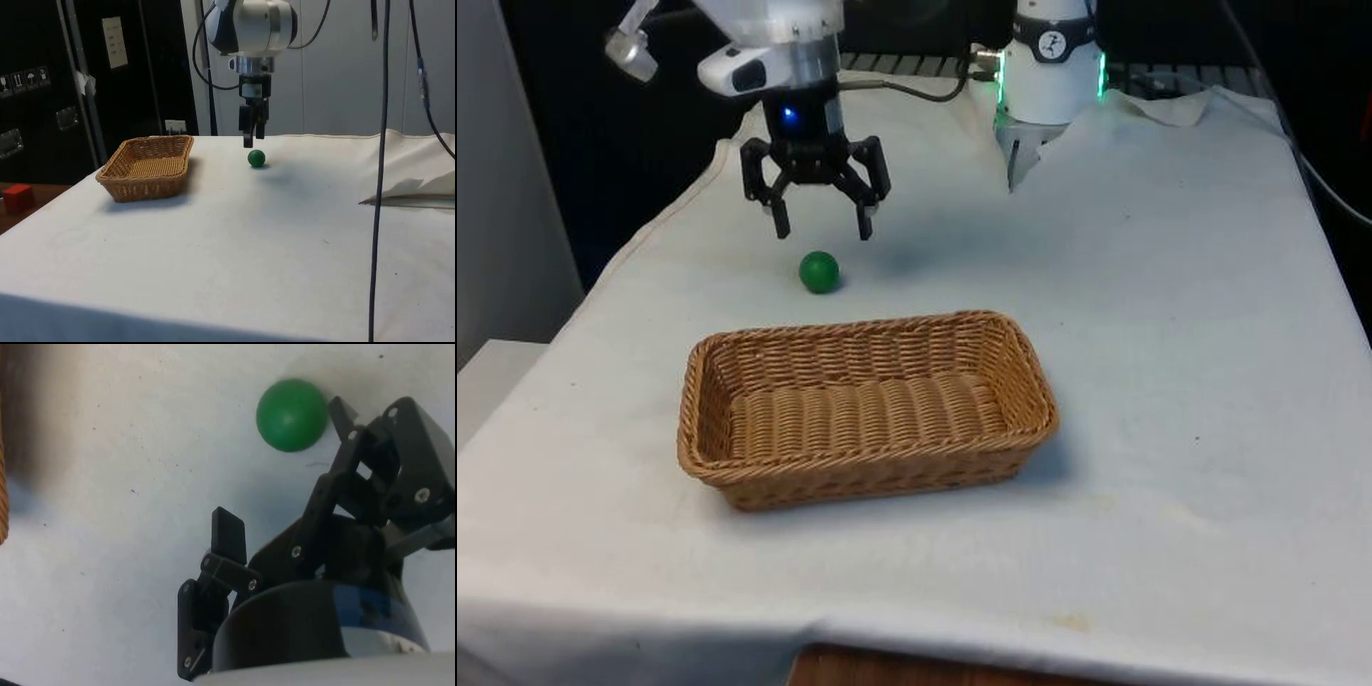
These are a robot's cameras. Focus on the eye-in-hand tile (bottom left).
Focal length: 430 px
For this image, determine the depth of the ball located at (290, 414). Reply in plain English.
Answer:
Its depth is about 24.9 cm.
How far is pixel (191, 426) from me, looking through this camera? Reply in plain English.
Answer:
Depth: 30.5 cm.
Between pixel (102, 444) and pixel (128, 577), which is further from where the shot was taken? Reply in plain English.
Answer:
Pixel (128, 577) sits farther back.
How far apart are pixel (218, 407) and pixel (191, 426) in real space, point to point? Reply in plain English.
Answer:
They're about 2.5 cm apart.
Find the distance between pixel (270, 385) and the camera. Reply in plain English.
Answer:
27.9 cm, roughly.
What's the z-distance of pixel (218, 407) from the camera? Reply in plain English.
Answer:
I'd say 29.3 cm.
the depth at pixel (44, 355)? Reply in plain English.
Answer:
28.1 cm from the camera.
